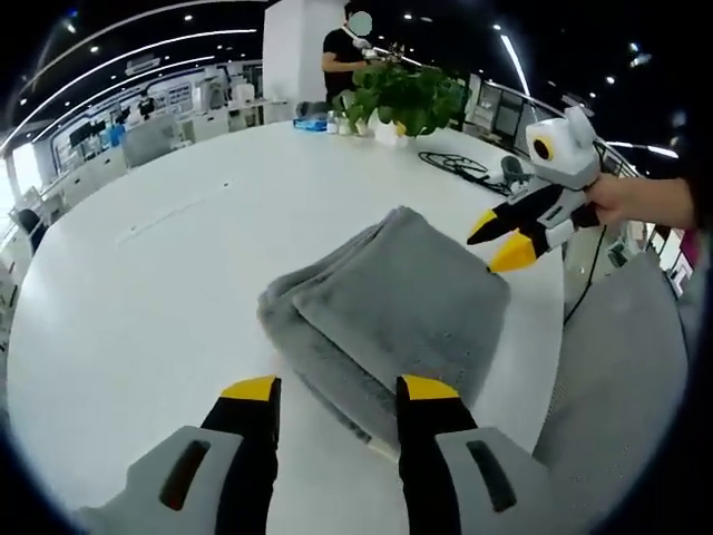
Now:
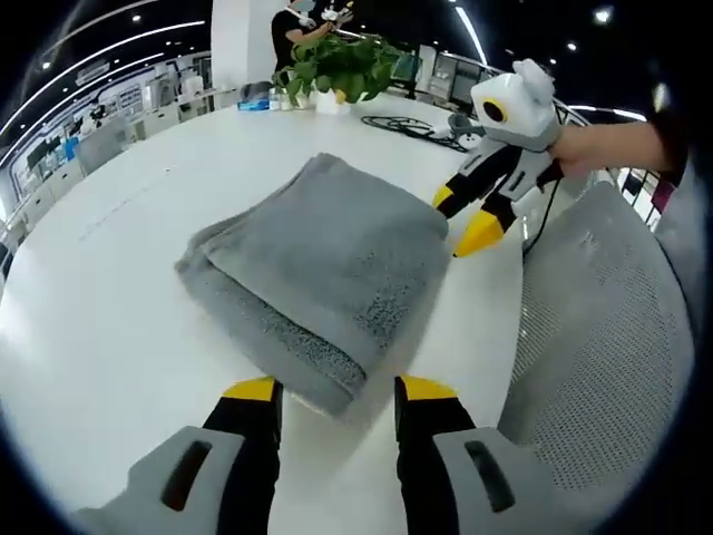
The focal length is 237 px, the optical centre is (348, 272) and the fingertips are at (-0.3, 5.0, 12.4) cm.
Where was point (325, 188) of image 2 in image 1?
[406, 247]
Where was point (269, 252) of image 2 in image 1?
[356, 311]
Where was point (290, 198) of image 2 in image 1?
[373, 254]
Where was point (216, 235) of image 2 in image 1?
[302, 285]
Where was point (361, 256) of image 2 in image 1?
[438, 325]
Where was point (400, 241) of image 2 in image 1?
[470, 309]
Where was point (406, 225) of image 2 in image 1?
[476, 294]
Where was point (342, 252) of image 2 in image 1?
[421, 318]
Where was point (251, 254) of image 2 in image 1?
[340, 311]
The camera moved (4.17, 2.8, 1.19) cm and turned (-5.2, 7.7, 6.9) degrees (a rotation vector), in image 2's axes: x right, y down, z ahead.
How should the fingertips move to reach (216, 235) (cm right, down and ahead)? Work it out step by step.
In image 1: (302, 285)
Lens distortion: too large to triangulate
Estimated depth ≈ 15.8 cm
Right of the camera ≈ -10.0 cm
Down from the camera ≈ -2.8 cm
From the fingertips = (right, down, depth) - fingertips = (-10.0, -2.8, 15.8) - (-0.3, 5.0, 12.4) = (-9.7, -7.8, 3.4) cm
Would closing now pinch that exact spot? no
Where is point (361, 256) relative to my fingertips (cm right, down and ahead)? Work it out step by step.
In image 1: (438, 325)
Lens distortion: too large to triangulate
Estimated depth ≈ 15.4 cm
Right of the camera = (x - centre x) × depth / focal length = (361 - 348) × 15.4 / 237 = 0.8 cm
Down from the camera = (y - centre y) × depth / focal length = (256 - 272) × 15.4 / 237 = -1.0 cm
From the fingertips = (right, down, depth) - fingertips = (0.8, -1.0, 15.4) - (-0.3, 5.0, 12.4) = (1.1, -6.0, 3.0) cm
Would closing now pinch that exact spot? no
